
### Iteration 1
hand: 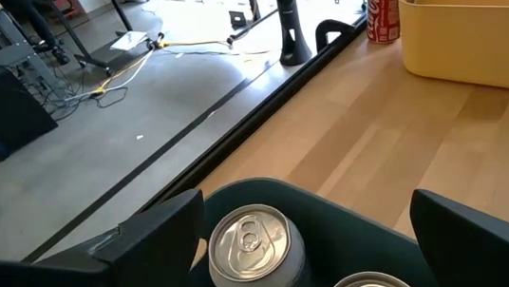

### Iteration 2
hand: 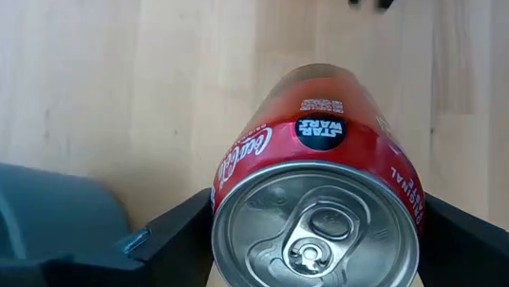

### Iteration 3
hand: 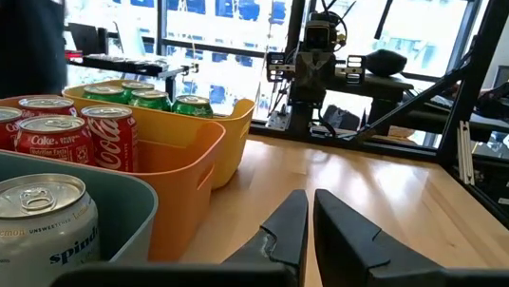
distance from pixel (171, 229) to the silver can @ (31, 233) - 0.4 ft
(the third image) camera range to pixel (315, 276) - 1.0 ft
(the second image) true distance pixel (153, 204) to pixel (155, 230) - 0.6 ft
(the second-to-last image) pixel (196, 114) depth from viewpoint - 0.8 ft
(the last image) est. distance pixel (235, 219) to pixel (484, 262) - 1.0 ft
